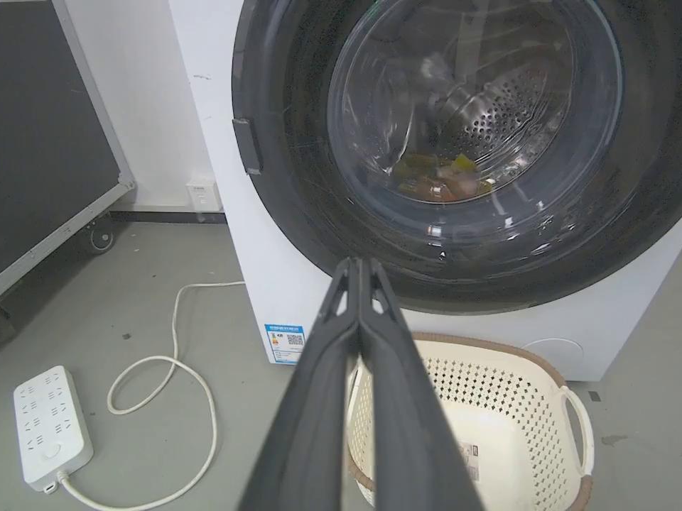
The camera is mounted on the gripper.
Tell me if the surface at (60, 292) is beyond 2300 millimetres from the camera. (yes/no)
no
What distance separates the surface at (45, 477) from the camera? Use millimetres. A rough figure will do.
approximately 569 millimetres
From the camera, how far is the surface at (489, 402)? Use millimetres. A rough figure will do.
approximately 585 millimetres
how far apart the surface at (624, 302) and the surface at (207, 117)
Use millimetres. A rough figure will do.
approximately 619 millimetres
